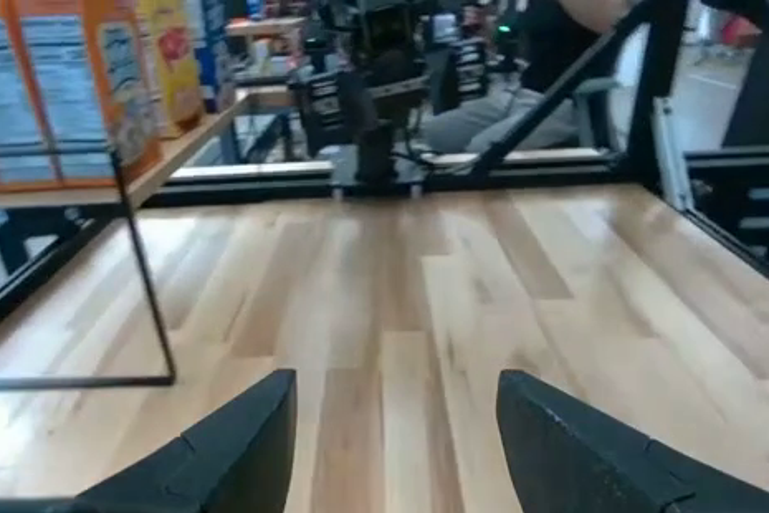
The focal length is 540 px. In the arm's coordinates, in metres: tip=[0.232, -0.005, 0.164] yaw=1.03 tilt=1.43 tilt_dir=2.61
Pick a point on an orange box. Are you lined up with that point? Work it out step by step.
Orange box: pixel (81, 32)
Spot straight below the gripper: below the picture
Offset right in the picture ≈ -0.170 m
Offset up in the picture ≈ 0.266 m
Picture right, in the arm's axes = (cos(yaw), sin(yaw)) = (cos(1.03), sin(1.03)) = (0.515, 0.857)
Picture up, in the arm's axes = (-sin(yaw), cos(yaw)) = (-0.857, 0.515)
Move = offset right × picture right + offset up × picture up = -0.170 × (0.515, 0.857) + 0.266 × (-0.857, 0.515) = (-0.316, -0.009) m
Target = tip + move = (0.232, -0.005) + (-0.316, -0.009) = (-0.084, -0.014) m
Distance to move = √((-0.316)² + (-0.009)²) = 0.316 m
Lined up (within 0.02 m)? 0.316 ≥ 0.02, so no
